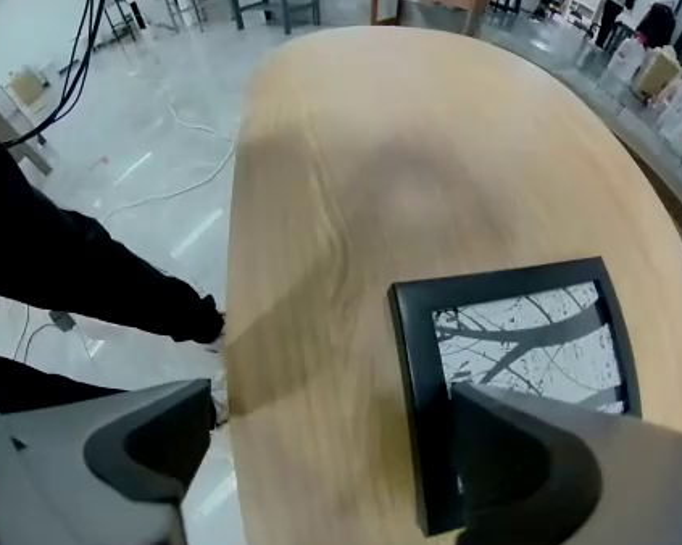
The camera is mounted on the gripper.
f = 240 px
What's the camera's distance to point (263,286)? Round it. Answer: 5 inches or so.
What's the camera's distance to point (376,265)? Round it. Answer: 5 inches or so.
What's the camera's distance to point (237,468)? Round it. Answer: 4 inches or so.
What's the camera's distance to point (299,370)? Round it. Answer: 4 inches or so.
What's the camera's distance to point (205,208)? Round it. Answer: 27 inches or so.
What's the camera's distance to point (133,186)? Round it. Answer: 29 inches or so.
